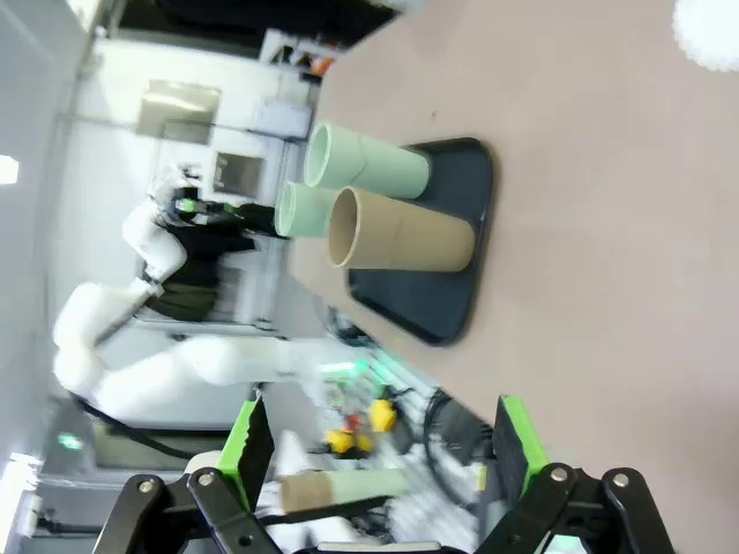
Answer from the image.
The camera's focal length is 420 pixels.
Distance of the point at column 222, row 361 from the lens?
2.8 ft
Guess how far the point at column 52, row 313 is from the lens.
11.3 ft
Can you tell how far the point at column 405, row 326 is from the camera?
1.9 ft
Quick sanity check: the point at column 131, row 110 more than 18 ft out from the camera?
no
Let me know the depth of the point at column 258, row 167.
13.4 ft
